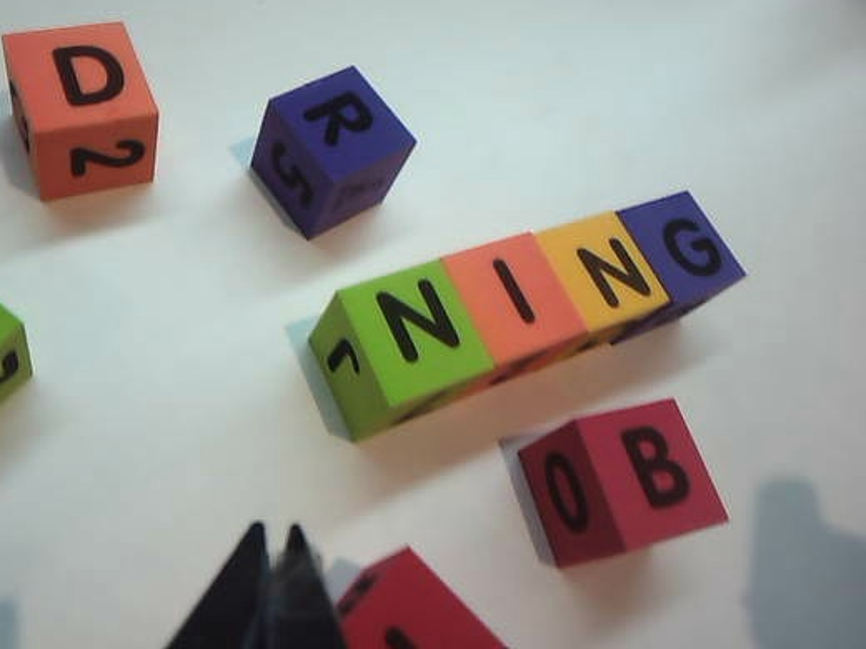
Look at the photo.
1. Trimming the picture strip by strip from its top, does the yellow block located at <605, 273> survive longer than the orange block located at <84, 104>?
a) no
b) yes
b) yes
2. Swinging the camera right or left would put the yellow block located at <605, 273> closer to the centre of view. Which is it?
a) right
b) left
a) right
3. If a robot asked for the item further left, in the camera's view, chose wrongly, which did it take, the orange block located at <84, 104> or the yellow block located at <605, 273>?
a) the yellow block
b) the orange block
a) the yellow block
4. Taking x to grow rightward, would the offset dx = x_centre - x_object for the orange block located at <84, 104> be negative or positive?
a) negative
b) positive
b) positive
